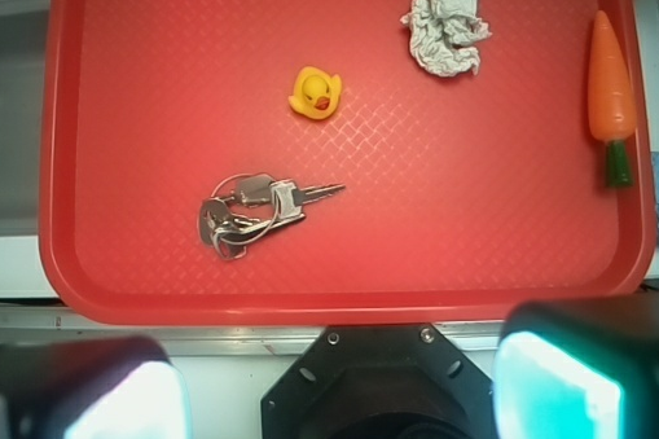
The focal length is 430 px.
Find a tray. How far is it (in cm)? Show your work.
Location: (148, 285)
Endpoints: (44, 111), (644, 111)
Span in the image = 644 - 44 = 600 px
Real span ≈ 41.6 cm
Depth = focal length · real span / span in the image = 430 · 41.6 / 600 = 29.8 cm
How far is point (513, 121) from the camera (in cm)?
29.8
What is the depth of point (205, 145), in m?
0.295
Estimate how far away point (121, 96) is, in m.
0.298
